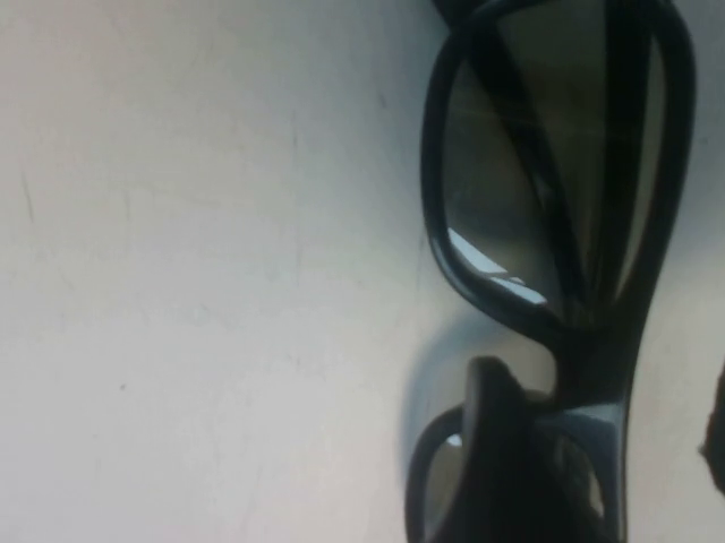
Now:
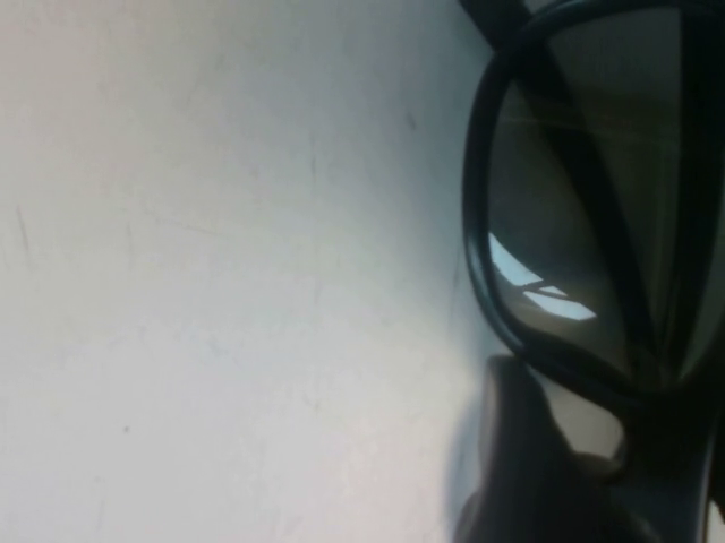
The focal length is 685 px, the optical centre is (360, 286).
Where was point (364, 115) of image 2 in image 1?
[336, 102]
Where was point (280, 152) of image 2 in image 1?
[262, 134]
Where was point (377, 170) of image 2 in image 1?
[348, 151]
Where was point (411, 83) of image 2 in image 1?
[377, 74]
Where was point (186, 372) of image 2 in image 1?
[176, 336]
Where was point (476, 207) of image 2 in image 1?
[435, 182]
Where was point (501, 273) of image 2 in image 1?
[457, 240]
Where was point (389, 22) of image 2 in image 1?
[357, 21]
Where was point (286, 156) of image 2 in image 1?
[267, 138]
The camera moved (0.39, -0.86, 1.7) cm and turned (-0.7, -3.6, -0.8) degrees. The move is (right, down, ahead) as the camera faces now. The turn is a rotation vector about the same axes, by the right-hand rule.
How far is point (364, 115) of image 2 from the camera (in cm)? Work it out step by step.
Match in image 1: (336, 102)
Lens distortion: small
With the camera's turn undone = (336, 102) rotated by (0.7, 3.6, 0.8) degrees = (382, 93)
Disparity in y = 93 - 115 = -22 px
Pixels from centre = 93 - 286 = -193 px
Depth = (focal length · move down - pixels from centre · move ahead) / disparity = (685 · (-0.86) - (-193) · 1.7) / (-22) = (-589.1 - (-328.1)) / (-22) = -261 / (-22) = 11.9 cm
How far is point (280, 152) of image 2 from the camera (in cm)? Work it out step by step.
Match in image 1: (262, 134)
Lens distortion: small
With the camera's turn undone = (262, 134) rotated by (0.7, 3.6, 0.8) degrees = (308, 125)
Disparity in x = 308 - 280 = 28 px
Pixels from centre = 308 - 360 = -52 px
Depth = (focal length · move right - pixels from centre · move ahead) / disparity = (685 · 0.39 - (-52) · 1.7) / 28 = (267.15 - (-88.4)) / 28 = 355.55 / 28 = 12.7 cm
